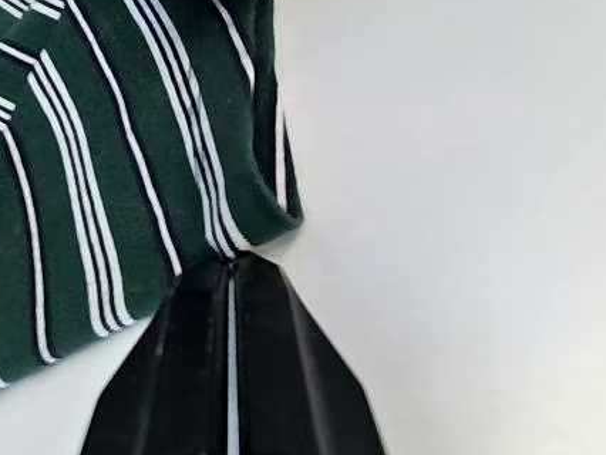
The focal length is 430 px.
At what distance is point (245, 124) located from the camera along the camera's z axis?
0.323ft

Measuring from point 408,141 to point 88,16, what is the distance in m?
0.101

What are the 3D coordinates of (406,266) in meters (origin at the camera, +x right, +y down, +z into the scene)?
(0.022, 0.008, 0.097)

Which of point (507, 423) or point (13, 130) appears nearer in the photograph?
point (507, 423)

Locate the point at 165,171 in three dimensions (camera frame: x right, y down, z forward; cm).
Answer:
(-3.4, -1.4, 10.4)

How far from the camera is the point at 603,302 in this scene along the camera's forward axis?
0.089 meters

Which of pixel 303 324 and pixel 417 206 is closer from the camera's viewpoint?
pixel 303 324

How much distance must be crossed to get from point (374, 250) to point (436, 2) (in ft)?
0.205

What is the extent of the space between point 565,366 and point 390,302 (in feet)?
0.107

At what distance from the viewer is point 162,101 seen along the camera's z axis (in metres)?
0.106

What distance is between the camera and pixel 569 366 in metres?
0.088

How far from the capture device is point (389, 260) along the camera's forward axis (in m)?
0.098

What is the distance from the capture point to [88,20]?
122 mm

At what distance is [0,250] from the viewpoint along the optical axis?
0.118m

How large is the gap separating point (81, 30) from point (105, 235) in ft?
0.217

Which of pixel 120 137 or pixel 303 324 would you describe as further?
pixel 120 137

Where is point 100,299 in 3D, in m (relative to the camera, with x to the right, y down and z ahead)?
(-0.052, 0.019, 0.107)

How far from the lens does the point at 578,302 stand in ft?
0.294

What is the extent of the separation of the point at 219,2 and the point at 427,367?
0.096m

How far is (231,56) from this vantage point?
102mm
